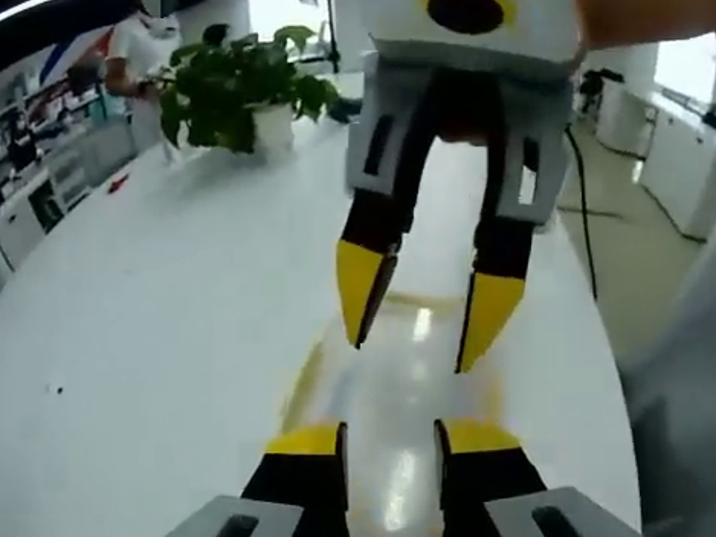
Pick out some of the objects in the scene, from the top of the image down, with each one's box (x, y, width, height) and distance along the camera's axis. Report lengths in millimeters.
- green potted plant: [160, 24, 179, 130], 482 mm
- white cabinet: [595, 79, 58, 80], 2550 mm

